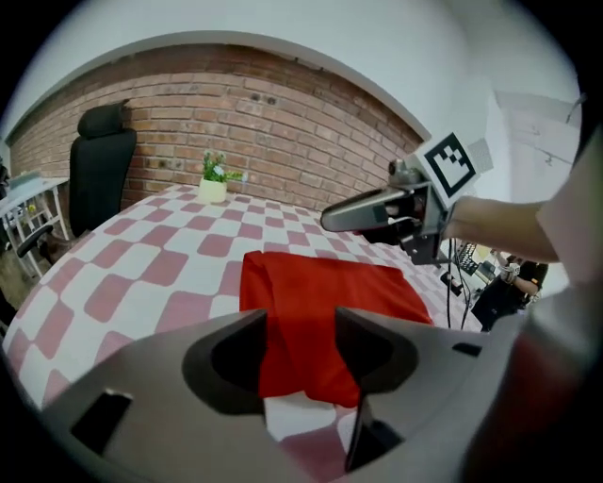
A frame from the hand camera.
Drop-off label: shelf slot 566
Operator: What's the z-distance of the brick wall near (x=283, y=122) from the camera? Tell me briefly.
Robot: The estimated depth of the brick wall near (x=283, y=122) from the camera is 51.1 cm.
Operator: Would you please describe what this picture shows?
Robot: A wide-angle view from a gripper shows a folded red cloth on a checkered table, with another gripper bearing a black-and-white marker at the right, and a potted plant, a black chair and a brick wall behind.
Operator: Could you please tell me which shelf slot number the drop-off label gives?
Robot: The drop-off label gives shelf slot 566.
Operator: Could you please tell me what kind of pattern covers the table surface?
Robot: The table surface has a checkered pattern in white and a dusky pink.
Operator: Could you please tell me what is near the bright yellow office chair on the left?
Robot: The office chair on the left is actually black rather than yellow, and it stands near a white table or stand.
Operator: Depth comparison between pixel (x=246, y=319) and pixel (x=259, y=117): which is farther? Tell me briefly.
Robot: From the camera's viewpoint, the farther of pixel (x=246, y=319) and pixel (x=259, y=117) is pixel (x=259, y=117).
